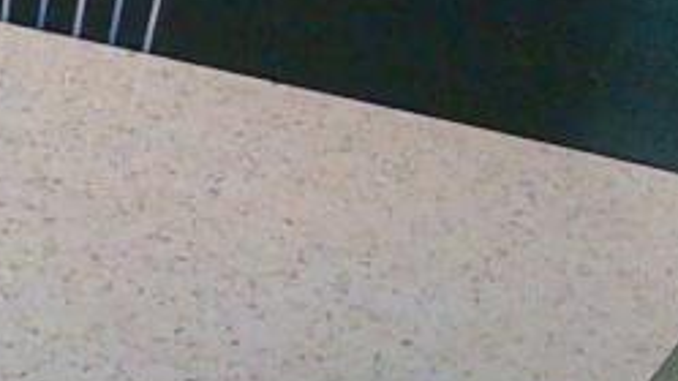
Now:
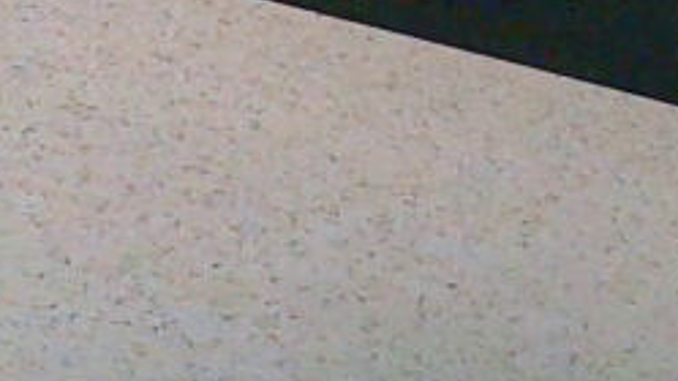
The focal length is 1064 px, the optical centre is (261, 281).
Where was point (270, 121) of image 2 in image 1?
[229, 188]
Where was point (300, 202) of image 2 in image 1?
[259, 266]
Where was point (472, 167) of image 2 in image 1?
[424, 226]
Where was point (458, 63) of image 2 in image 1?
[410, 126]
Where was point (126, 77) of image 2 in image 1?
[89, 150]
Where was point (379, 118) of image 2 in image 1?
[334, 182]
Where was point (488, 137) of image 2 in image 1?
[440, 197]
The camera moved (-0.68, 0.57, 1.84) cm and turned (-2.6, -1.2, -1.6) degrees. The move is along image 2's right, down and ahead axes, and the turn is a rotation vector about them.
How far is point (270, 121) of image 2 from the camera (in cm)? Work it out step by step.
Match in image 1: (229, 188)
Lens distortion: small
Without the rotation = (229, 188) rotated by (2.6, 1.2, 1.6) degrees = (254, 139)
Disparity in y = 139 - 121 = 18 px
Pixels from centre = 139 - 281 = -142 px
Depth = (focal length × move down - pixels from centre × move ahead) / disparity = (1064 × 0.57 - (-142) × 1.84) / 18 = (606.48 - (-261.28)) / 18 = 867.76 / 18 = 48.2 cm
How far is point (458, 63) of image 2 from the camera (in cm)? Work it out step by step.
Match in image 1: (410, 126)
Lens distortion: small
Without the rotation = (410, 126) rotated by (2.6, 1.2, 1.6) degrees = (439, 80)
Disparity in x = 439 - 458 = -19 px
Pixels from centre = 439 - 261 = 178 px
Depth = (focal length × move right - pixels from centre × move ahead) / disparity = (1064 × (-0.68) - 178 × 1.84) / (-19) = (-723.52 - 327.52) / (-19) = -1051.04 / (-19) = 55.3 cm
